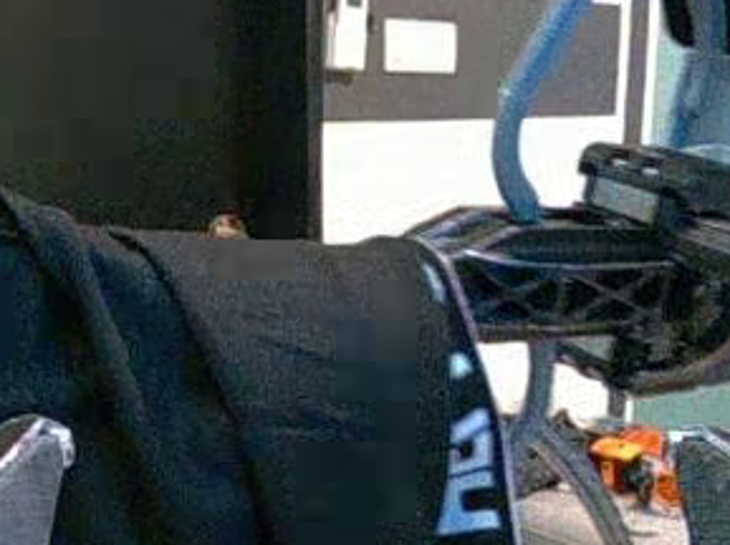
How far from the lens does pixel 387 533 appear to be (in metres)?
0.216

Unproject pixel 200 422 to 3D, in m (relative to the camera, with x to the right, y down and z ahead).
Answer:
(-0.032, 0.029, 0.196)

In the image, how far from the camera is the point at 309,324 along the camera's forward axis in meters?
0.210

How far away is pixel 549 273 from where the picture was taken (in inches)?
9.65

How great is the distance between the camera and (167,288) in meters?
0.195

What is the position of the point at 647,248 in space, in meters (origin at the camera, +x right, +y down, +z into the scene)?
(0.069, -0.006, 0.257)

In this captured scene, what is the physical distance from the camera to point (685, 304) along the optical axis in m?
0.265

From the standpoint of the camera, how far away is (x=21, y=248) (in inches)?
7.12

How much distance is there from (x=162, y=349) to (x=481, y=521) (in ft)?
0.305

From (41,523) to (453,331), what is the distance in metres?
0.139

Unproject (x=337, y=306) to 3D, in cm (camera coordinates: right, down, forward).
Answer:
(-0.6, 0.7, 21.5)

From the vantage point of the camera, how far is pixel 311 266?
21.8cm

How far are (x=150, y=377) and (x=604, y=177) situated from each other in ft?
0.445

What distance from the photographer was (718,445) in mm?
102

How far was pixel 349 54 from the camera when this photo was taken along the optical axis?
50.83 inches
